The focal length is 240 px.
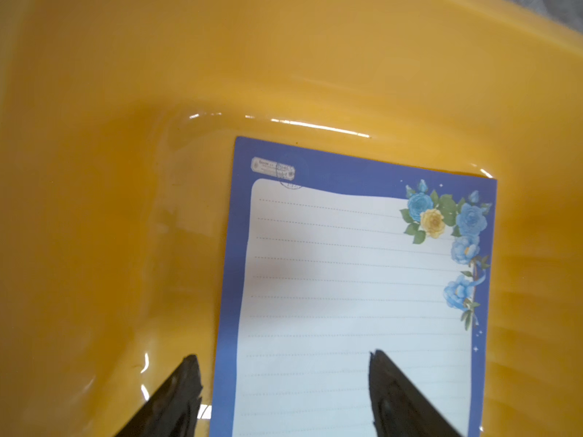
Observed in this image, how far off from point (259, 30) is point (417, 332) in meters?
0.162

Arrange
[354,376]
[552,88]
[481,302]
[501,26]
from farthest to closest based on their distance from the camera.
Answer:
[481,302] → [354,376] → [552,88] → [501,26]

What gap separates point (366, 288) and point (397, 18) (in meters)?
0.112

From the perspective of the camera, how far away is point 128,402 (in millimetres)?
105

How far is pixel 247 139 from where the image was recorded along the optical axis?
4.71 inches

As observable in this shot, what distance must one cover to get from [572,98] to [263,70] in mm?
129

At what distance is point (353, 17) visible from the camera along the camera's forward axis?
3.19 inches

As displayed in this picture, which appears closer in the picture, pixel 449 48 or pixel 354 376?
pixel 449 48

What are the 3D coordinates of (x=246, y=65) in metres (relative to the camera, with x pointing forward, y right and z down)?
(0.101, -0.019, -0.059)

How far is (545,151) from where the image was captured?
0.132m

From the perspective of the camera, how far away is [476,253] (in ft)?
0.516

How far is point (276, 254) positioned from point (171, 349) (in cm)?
6.3

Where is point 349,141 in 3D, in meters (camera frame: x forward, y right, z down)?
(0.134, 0.031, -0.039)

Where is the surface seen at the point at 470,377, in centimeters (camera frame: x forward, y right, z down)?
(15.5, 11.3, 9.4)

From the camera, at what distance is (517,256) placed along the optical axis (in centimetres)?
15.5

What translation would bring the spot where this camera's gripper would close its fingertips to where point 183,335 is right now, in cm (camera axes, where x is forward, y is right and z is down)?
(1.8, -4.8, -0.1)

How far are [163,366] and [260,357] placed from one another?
0.146 ft

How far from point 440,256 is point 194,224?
14.2 centimetres

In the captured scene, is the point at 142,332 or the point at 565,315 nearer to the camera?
the point at 142,332

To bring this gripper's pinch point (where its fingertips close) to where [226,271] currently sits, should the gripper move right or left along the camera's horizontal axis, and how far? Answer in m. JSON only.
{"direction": "left", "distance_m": 0.029}

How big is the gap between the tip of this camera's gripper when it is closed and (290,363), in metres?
0.034

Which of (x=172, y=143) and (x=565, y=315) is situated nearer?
(x=172, y=143)

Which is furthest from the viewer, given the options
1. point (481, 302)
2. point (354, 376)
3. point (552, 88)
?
point (481, 302)

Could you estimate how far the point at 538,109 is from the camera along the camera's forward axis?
114mm

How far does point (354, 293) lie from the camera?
13.4 cm

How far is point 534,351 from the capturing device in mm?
145

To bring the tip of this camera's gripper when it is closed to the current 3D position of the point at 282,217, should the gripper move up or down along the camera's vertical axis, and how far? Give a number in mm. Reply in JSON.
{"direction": "up", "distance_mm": 52}
